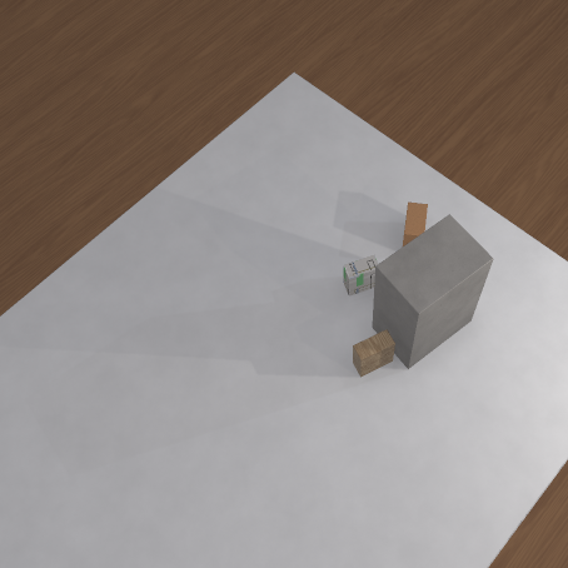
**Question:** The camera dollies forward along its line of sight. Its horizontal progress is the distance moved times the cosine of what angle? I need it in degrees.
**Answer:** 63

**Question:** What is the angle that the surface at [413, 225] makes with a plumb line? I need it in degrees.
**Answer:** 90

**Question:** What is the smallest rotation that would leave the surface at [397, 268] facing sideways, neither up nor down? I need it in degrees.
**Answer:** 90

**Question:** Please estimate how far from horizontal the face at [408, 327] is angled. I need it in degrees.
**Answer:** 90

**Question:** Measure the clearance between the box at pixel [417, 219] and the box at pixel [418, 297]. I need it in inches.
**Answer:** 2.1

